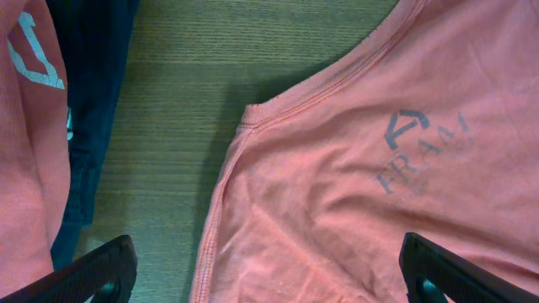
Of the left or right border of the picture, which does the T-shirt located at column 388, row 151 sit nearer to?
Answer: right
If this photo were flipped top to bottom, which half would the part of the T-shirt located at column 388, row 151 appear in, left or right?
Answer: right
